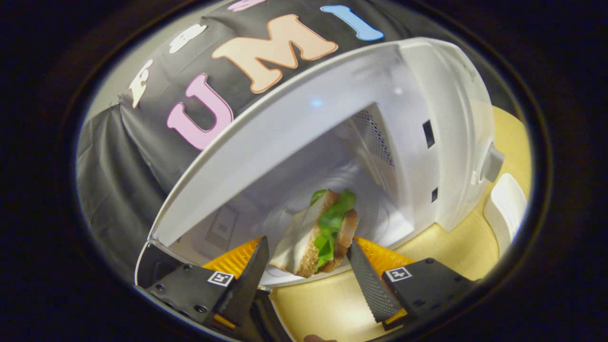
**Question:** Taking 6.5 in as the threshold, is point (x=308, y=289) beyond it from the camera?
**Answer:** yes

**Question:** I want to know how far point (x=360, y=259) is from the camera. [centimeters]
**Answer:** 9.9 cm

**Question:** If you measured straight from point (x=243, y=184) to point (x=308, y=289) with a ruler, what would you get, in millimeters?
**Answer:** 263 mm

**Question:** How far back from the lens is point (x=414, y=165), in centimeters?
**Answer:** 10.6 cm

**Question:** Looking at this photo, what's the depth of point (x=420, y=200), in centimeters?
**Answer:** 13.4 cm

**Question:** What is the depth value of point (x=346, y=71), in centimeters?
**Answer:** 6.1 cm

